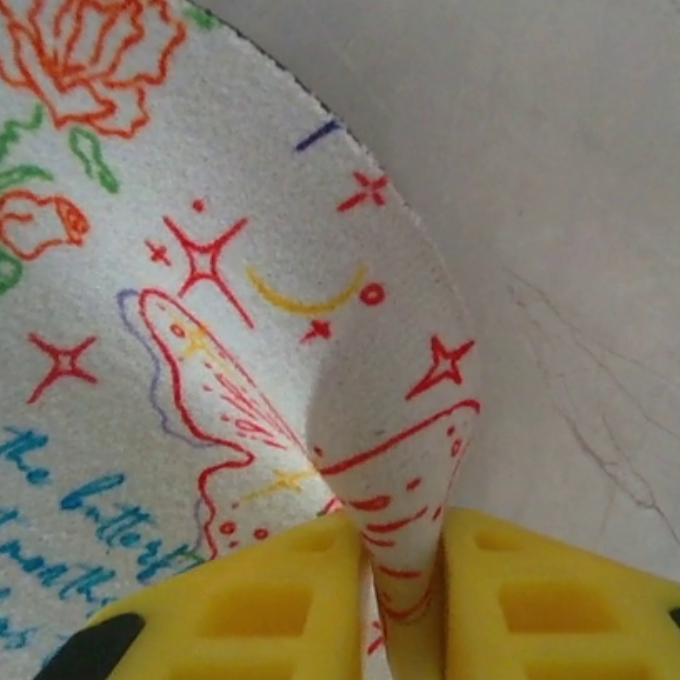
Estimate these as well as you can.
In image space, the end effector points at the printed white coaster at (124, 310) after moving up.
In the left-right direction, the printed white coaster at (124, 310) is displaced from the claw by 0.035 m left.
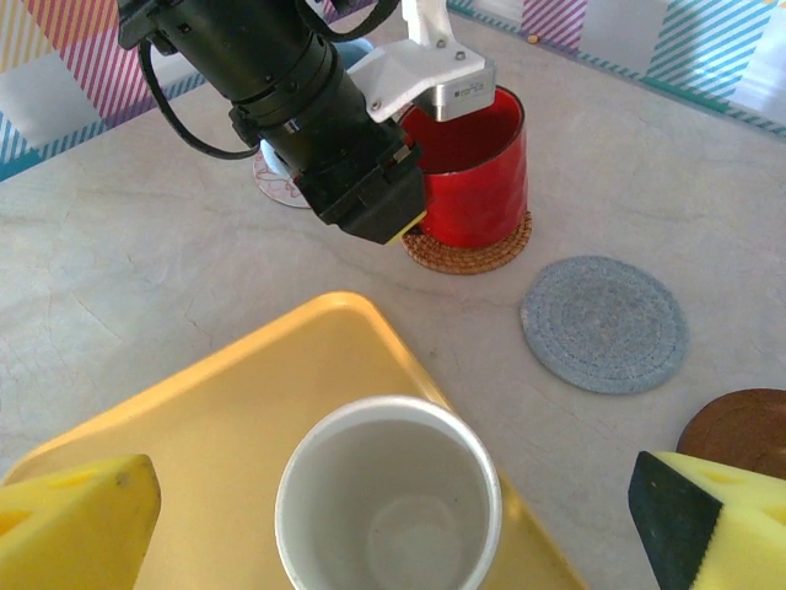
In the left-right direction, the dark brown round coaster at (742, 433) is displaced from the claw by 0.193 m right.
